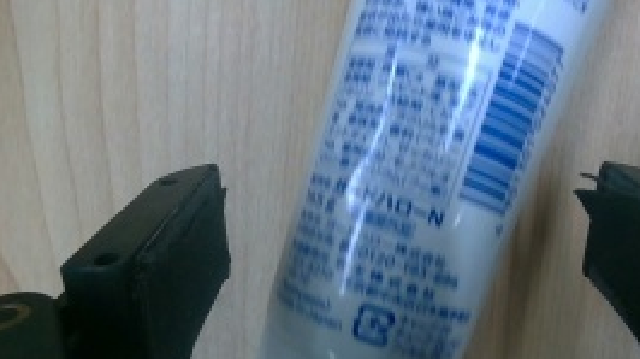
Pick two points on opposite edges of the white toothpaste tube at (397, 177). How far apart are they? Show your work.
Actual size ~ 3.9 cm
Endpoints: (317, 143), (512, 226)
Size in pixels = sqrt((512 - 317)**2 + (226 - 143)**2) = 212 px
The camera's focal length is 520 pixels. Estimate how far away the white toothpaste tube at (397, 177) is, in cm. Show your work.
Depth = focal length * actual size / size in pixels = 520 * 3.9 / 212 = 9.6 cm
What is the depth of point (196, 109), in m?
0.129
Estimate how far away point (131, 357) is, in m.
0.071
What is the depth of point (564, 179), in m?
0.119
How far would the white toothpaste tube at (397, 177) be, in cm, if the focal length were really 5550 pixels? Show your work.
Depth = focal length * actual size / size in pixels = 5550 * 3.9 / 212 = 102.1 cm
